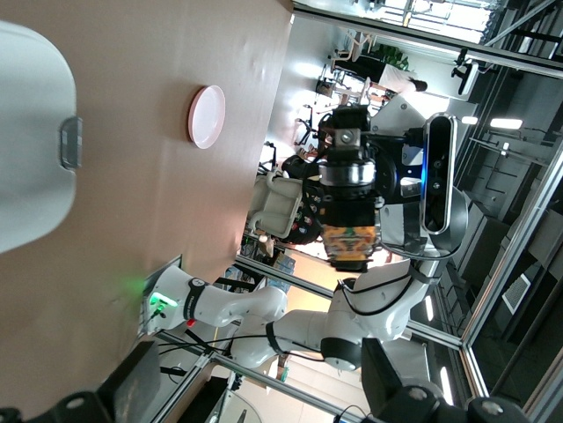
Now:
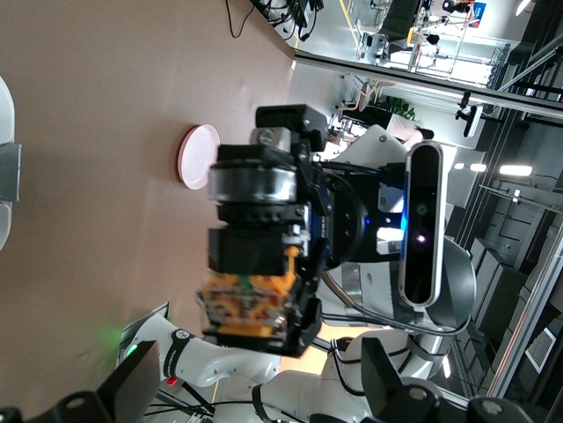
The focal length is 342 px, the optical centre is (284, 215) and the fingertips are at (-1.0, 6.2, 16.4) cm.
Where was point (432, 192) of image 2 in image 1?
[445, 151]
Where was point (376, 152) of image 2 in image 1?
[399, 119]
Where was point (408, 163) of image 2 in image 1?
[427, 129]
